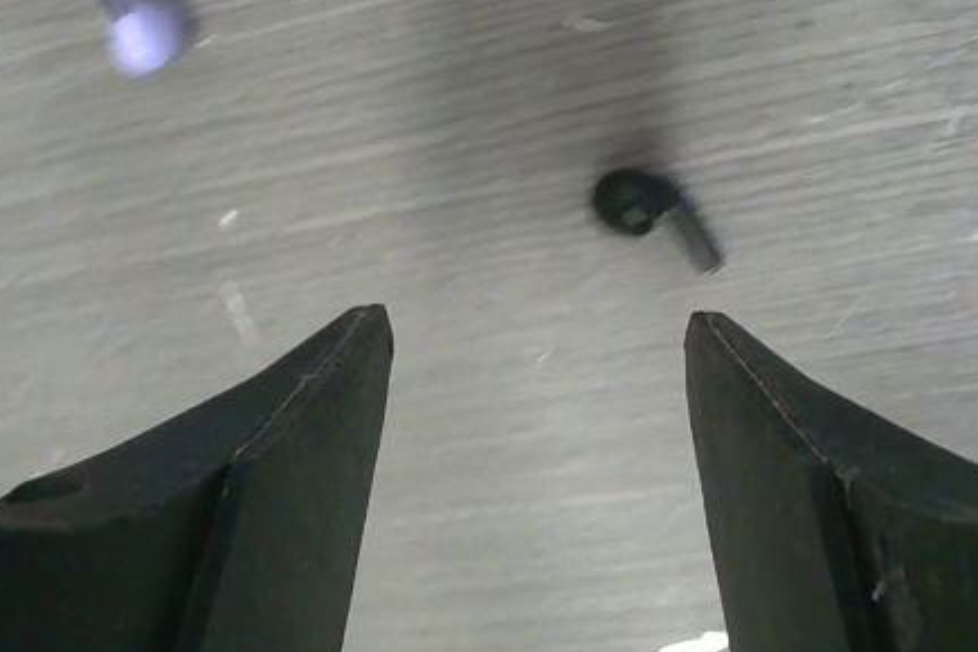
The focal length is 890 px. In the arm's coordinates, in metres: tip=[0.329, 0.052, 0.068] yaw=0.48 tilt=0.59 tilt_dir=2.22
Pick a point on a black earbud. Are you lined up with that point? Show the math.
Black earbud: pixel (632, 201)
Going straight down, the gripper lands at: (565, 235)
Error right in the image ≈ 0.015 m
Error up in the image ≈ 0.010 m
Image right, in the arm's axes = (cos(yaw), sin(yaw)) = (cos(0.48), sin(0.48)) = (0.887, 0.462)
Image up, in the arm's axes = (-sin(yaw), cos(yaw)) = (-0.462, 0.887)
Move = error right · image right + error up · image up = 0.015 · (0.887, 0.462) + 0.010 · (-0.462, 0.887) = (0.009, 0.016) m
New position = tip + move = (0.329, 0.052) + (0.009, 0.016) = (0.338, 0.068) m
Distance to move = √(0.009² + 0.016²) = 0.018 m
Lined up (within 0.02 m)? 0.018 < 0.02, so yes
